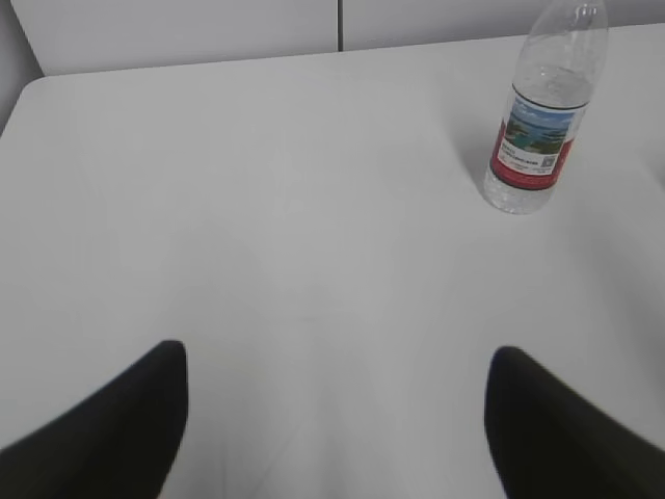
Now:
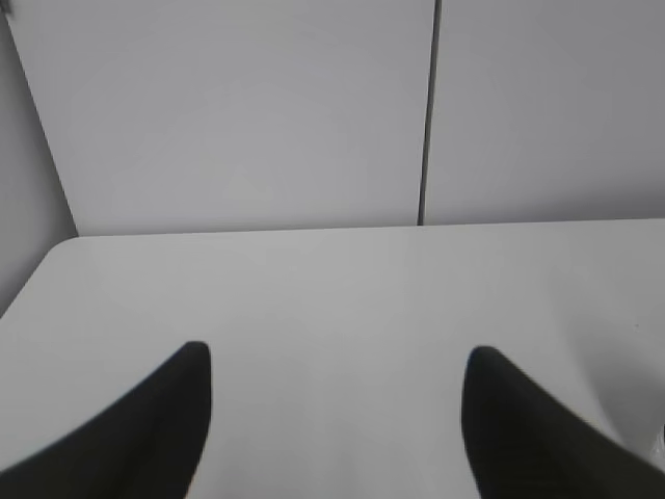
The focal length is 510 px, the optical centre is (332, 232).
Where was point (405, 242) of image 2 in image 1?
[328, 62]
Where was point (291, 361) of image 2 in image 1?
[243, 150]
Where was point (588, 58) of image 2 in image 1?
out of view
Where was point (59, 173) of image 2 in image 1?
[18, 15]
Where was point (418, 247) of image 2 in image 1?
[338, 66]
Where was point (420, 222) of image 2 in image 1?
[340, 48]
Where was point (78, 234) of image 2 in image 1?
[43, 74]
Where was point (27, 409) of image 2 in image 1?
[47, 194]
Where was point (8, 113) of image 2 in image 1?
out of view
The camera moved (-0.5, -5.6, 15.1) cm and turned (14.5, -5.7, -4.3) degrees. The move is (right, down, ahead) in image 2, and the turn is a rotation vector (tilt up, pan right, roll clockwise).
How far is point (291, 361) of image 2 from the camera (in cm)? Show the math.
Same point in image 1: (243, 150)
Lens distortion: small
Without the rotation = (243, 150) rotated by (-14.5, 5.7, 4.3) degrees = (297, 276)
Parallax in y = 276 − 361 = -85 px
Pixels from centre = 276 − 232 = 44 px
Depth = (focal length × move down − pixels from centre × move ahead) ÷ parallax = (510 × (-5.6) − 44 × 15.1) ÷ (-85) = (-2856 − 664.4) ÷ (-85) = -3520.4 ÷ (-85) = 41.4 cm
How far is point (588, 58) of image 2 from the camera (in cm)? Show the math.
Same point in image 1: out of view, so can't triangulate
Estimated depth ≈ 50.6 cm
